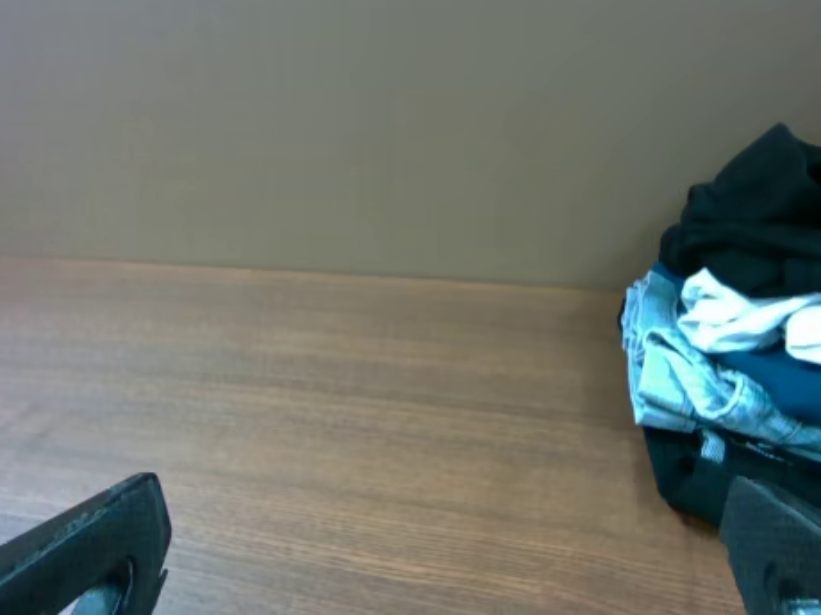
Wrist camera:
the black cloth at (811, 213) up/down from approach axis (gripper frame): down by 31 mm
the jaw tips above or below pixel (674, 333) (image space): below
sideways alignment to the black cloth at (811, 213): right by 215 mm
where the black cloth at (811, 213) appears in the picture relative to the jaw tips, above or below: above
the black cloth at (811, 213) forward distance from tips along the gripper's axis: 272 mm
